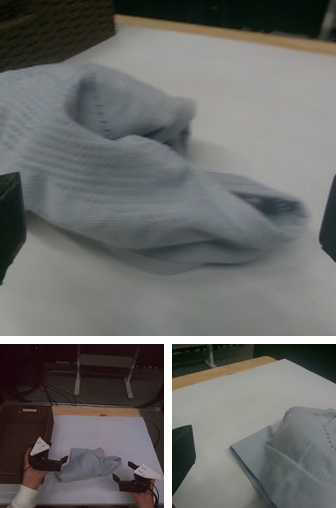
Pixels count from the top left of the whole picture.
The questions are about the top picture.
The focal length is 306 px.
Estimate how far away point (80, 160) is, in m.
0.140
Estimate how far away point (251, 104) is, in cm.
31.0
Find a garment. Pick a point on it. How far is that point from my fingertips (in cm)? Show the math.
Where the fingertips would meet: at (165, 185), depth ≈ 11.2 cm
Garment: at (90, 168), depth ≈ 14.1 cm
Forward = object depth − fingertip depth = 14.1 − 11.2 = 2.9 cm
Right of the fingertips ≈ -3.2 cm
Down from the fingertips ≈ -0.6 cm
Distance = √(forward² + right² + down²) = √(2.9² + (-3.2)² + (-0.6)²) = 4.4 cm
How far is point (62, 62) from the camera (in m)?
0.434
